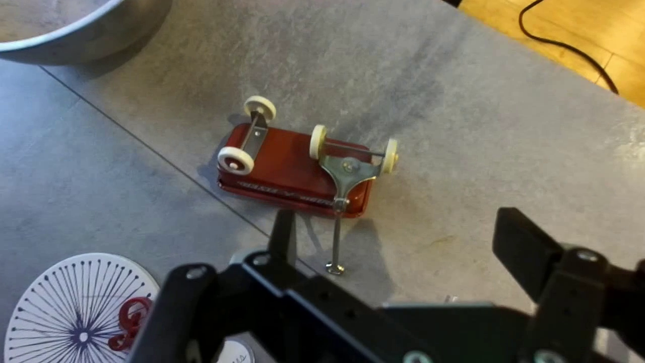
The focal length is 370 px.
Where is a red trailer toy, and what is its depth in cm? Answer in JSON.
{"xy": [289, 158], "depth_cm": 23.2}
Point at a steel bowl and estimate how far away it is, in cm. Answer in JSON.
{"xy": [101, 48], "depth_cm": 24.0}
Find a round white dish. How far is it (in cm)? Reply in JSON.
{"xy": [56, 313], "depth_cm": 23.3}
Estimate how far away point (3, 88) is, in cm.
28.6
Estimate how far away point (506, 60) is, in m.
0.27
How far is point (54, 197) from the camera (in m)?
0.26
